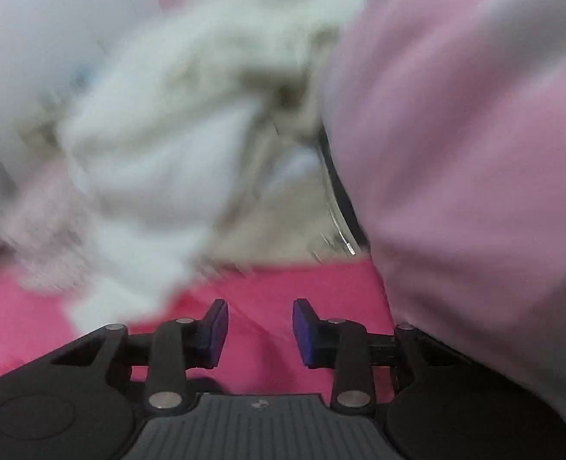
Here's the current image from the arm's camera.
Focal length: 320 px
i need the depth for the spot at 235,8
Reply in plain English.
Relative to the camera, the spot at 235,8 sits at a depth of 9.5 inches.
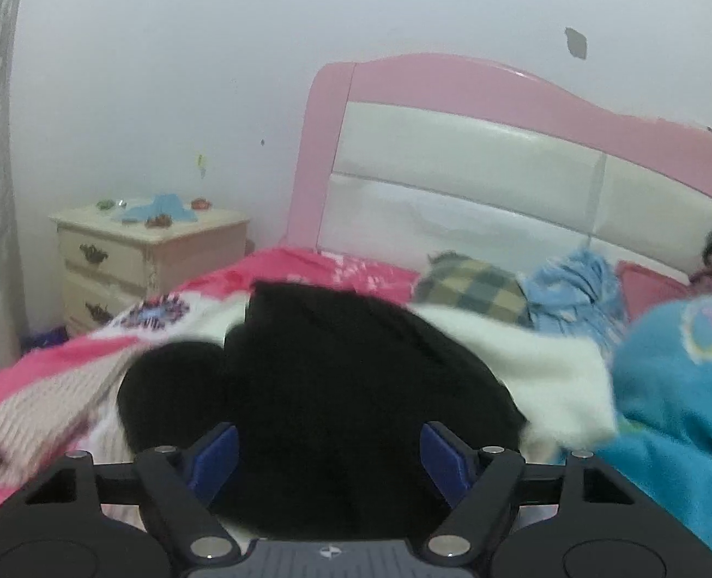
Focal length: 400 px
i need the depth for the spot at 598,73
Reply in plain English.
Relative to the camera, the spot at 598,73 sits at a depth of 28.7 inches.
